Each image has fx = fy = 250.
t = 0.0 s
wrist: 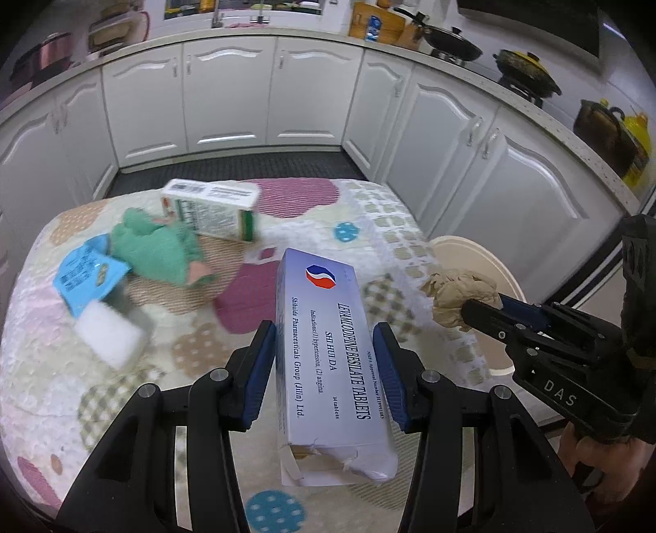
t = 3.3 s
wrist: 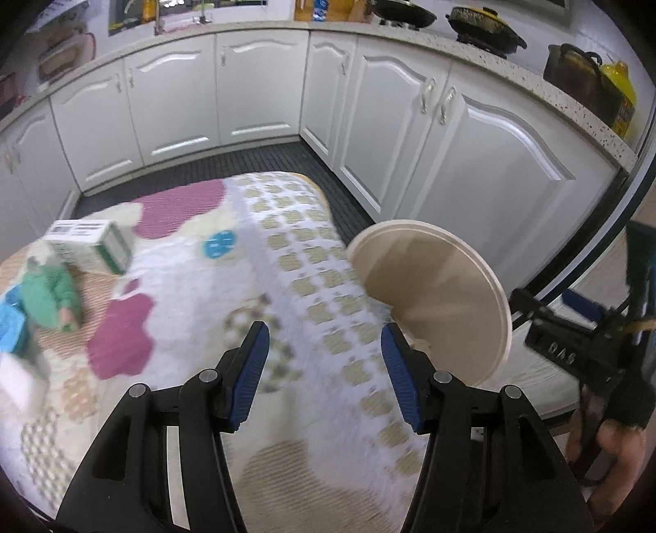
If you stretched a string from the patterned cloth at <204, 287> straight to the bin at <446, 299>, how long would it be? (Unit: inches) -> That's roughly 15.9 in.
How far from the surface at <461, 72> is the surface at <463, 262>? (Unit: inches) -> It comes to 18.1 in.
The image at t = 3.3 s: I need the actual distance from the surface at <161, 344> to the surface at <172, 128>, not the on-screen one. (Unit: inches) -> Somewhere around 52.0 in.
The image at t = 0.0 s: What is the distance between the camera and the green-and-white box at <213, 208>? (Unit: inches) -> 8.6 in.
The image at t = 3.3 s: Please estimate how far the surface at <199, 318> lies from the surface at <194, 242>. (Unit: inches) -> They're about 3.1 in apart.
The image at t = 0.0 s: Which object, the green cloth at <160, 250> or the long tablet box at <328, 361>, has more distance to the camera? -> It would be the green cloth.
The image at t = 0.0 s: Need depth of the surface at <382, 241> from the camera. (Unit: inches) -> 11.4 in.
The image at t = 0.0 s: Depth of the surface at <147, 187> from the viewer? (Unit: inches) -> That's 40.7 in.
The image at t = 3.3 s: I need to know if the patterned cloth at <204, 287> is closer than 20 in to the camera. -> Yes
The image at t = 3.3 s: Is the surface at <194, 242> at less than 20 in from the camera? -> Yes
